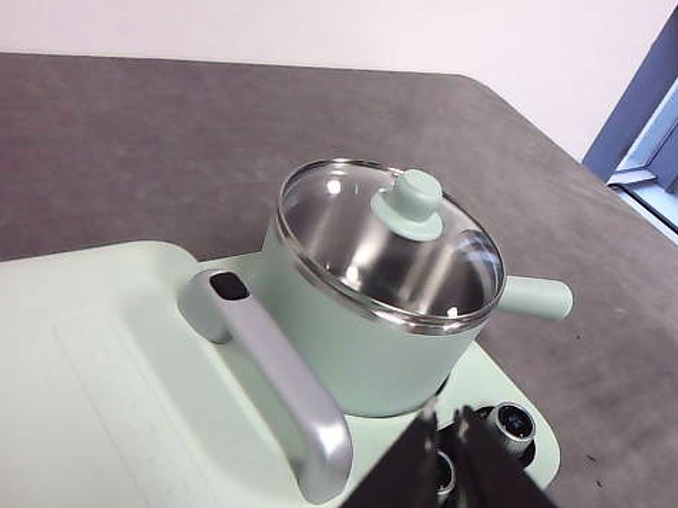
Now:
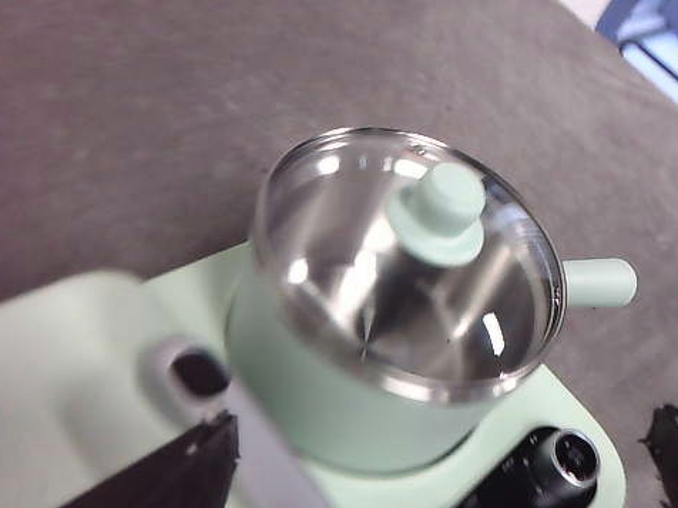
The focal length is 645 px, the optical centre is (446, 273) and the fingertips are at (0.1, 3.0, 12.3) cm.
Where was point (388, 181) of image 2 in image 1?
[373, 193]
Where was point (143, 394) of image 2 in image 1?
[185, 311]
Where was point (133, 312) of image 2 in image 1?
[180, 262]
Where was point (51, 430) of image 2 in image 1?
[116, 320]
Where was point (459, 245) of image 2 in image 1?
[424, 227]
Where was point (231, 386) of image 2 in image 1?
[250, 297]
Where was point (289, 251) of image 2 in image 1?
[302, 236]
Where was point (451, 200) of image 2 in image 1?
[416, 189]
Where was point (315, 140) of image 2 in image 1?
[322, 163]
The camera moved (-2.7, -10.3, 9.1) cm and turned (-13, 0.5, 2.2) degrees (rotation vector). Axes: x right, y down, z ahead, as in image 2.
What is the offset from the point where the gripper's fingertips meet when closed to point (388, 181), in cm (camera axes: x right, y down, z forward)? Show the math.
Match in image 1: (373, 193)
Lens distortion: small
Without the rotation = (373, 193) rotated by (13, -0.5, -2.2) degrees = (357, 40)
Disparity in y = 40 - 181 = -141 px
Pixels from centre = 40 - 273 = -233 px
Depth = (focal length * move down - pixels from centre * move ahead) / disparity = (645 * (-10.3) - (-233) * 9.1) / (-141) = (-6643.5 - (-2120.3)) / (-141) = -4523.2 / (-141) = 32.1 cm
Right of the camera = (x - centre x) * depth / focal length = (388 - 446) * 32.1 / 645 = -2.9 cm
Down from the camera = (y - centre y) * depth / focal length = (181 - 273) * 32.1 / 645 = -4.6 cm
Offset = (right, down, depth) - fingertips = (-2.9, -4.6, 32.1) - (0.1, 3.0, 12.3) = (-3.0, -7.6, 19.8) cm
Would the fingertips close on that exact spot? no
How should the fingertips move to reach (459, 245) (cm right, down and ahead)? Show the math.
Match in image 1: (424, 227)
Lens distortion: small
Without the rotation = (424, 227) rotated by (13, -0.5, -2.2) degrees = (413, 76)
Disparity in y = 76 - 245 = -169 px
Pixels from centre = 76 - 273 = -197 px
Depth = (focal length * move down - pixels from centre * move ahead) / disparity = (645 * (-10.3) - (-197) * 9.1) / (-169) = (-6643.5 - (-1792.7)) / (-169) = -4850.8 / (-169) = 28.7 cm
Right of the camera = (x - centre x) * depth / focal length = (459 - 446) * 28.7 / 645 = 0.6 cm
Down from the camera = (y - centre y) * depth / focal length = (245 - 273) * 28.7 / 645 = -1.2 cm
Offset = (right, down, depth) - fingertips = (0.6, -1.2, 28.7) - (0.1, 3.0, 12.3) = (0.5, -4.2, 16.4) cm
Would the fingertips close on that exact spot? no
